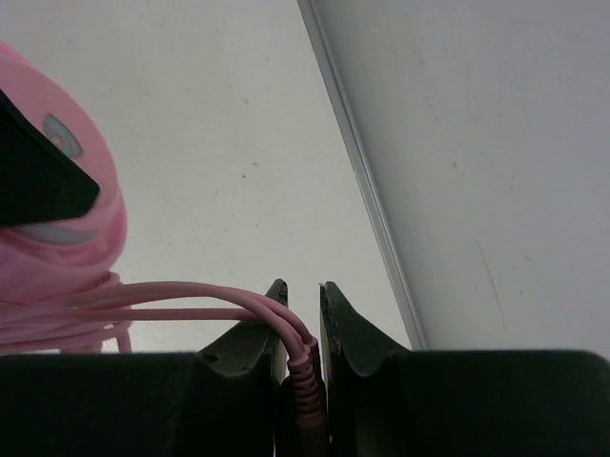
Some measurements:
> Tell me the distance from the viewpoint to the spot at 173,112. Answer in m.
around 0.462 metres
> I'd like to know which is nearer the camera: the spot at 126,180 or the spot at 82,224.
the spot at 82,224
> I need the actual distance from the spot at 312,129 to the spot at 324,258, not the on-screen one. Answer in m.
around 0.207 metres
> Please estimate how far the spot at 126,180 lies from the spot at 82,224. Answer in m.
around 0.341 metres
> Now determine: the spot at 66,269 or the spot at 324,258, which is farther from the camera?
the spot at 324,258
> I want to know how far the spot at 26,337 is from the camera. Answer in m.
around 0.117 metres
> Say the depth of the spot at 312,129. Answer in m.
around 0.598 metres
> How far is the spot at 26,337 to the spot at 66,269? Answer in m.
around 0.024 metres
